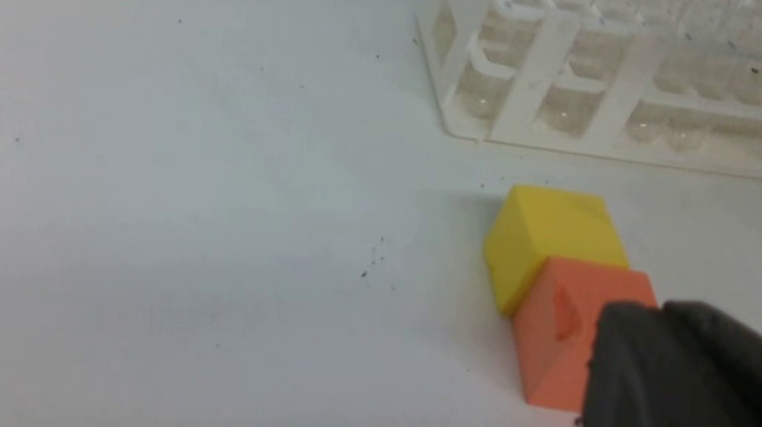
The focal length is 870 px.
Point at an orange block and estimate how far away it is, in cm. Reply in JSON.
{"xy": [556, 314], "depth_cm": 29.1}
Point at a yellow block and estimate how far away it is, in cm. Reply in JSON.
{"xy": [543, 222], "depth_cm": 32.0}
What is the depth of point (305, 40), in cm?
44.9
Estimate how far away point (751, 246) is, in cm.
39.5
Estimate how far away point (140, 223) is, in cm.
32.2
